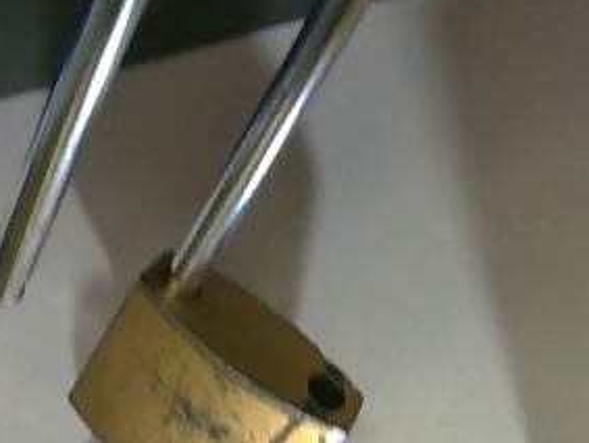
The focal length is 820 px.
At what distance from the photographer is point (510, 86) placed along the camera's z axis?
102 mm

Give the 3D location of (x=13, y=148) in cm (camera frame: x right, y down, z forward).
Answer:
(-4.5, -1.2, 12.9)

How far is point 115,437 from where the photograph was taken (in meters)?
0.093

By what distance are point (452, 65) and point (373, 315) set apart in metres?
0.034

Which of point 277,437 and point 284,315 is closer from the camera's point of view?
point 277,437

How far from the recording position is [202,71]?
0.117 m

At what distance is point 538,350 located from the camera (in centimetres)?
10.0

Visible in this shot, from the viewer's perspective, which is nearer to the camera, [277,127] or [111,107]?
[277,127]

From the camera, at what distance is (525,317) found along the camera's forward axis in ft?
0.331

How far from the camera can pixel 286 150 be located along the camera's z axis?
113 millimetres

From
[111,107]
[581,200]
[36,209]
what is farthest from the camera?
[111,107]

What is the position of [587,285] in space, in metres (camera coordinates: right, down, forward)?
(0.035, 0.008, 0.098)

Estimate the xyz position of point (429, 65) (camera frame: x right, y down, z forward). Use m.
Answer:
(0.018, -0.020, 0.106)

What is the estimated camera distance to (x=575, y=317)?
0.099 metres

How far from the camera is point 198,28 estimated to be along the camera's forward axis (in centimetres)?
11.0

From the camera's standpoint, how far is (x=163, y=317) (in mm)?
90

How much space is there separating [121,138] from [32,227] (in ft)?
0.148

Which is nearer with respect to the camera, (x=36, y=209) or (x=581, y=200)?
(x=36, y=209)

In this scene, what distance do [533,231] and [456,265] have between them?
1.0 cm

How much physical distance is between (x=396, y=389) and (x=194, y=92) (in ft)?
0.165

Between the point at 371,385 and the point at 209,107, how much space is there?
0.148ft

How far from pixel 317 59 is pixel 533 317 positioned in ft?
0.141

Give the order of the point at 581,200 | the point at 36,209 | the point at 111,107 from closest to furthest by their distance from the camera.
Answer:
the point at 36,209 < the point at 581,200 < the point at 111,107
